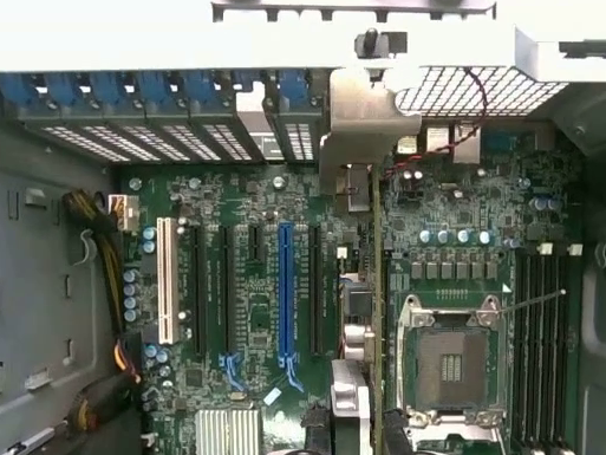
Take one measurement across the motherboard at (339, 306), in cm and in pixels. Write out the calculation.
Real size ≈ 31.7 cm
Edges: (124, 317), (578, 295)
Size in pixels = √((578 - 124)² + (317 - 295)²) = 455 px
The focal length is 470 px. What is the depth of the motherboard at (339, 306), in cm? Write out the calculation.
Depth = focal length · real size / size in pixels = 470 · 31.7 / 455 = 32.7 cm
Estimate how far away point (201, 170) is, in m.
0.323
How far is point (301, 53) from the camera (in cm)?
17.2
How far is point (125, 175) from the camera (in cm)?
32.3
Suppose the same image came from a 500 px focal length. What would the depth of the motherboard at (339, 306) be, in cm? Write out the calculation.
Depth = focal length · real size / size in pixels = 500 · 31.7 / 455 = 34.8 cm
